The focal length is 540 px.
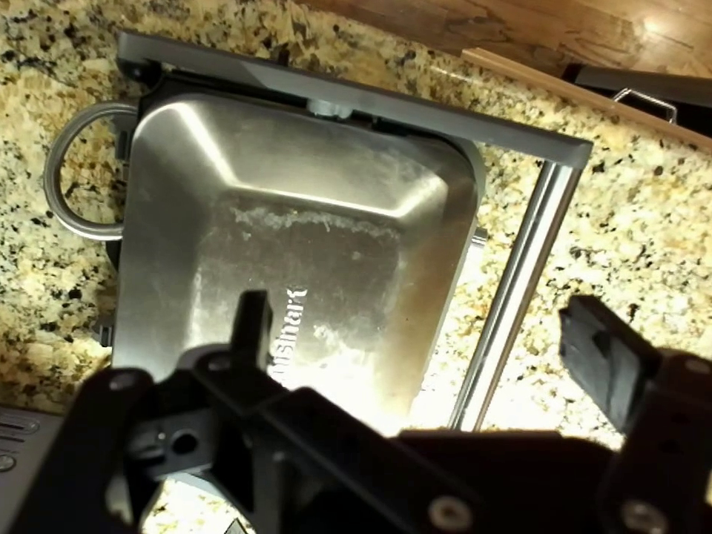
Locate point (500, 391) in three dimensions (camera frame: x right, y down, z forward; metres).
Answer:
(0.151, 0.131, 0.585)

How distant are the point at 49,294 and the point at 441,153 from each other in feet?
1.213

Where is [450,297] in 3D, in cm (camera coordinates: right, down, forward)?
(6.7, 2.2, 39.8)

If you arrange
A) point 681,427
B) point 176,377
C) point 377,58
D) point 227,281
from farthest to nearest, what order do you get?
point 377,58 > point 227,281 > point 176,377 > point 681,427

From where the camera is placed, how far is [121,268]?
0.338m

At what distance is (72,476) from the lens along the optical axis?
0.264 feet

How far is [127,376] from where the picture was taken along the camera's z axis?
0.344 feet

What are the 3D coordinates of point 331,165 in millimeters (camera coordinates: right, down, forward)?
(-15, -61, 323)

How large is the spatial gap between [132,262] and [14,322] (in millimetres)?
235

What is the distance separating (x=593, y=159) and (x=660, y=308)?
0.181 m

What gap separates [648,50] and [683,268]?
1.096 meters

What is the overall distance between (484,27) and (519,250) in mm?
1198

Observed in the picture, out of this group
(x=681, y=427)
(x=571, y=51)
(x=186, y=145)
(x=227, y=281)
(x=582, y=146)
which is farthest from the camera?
(x=571, y=51)

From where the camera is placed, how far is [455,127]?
0.980 feet

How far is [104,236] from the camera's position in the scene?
0.341 m

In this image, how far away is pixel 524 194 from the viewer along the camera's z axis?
1.657ft

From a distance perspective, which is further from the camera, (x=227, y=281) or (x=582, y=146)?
(x=227, y=281)

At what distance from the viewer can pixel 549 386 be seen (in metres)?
0.591

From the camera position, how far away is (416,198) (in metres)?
0.341

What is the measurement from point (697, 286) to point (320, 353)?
417mm

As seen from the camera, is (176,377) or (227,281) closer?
(176,377)

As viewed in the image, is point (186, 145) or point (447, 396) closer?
point (186, 145)

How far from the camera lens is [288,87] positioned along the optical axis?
12.50 inches
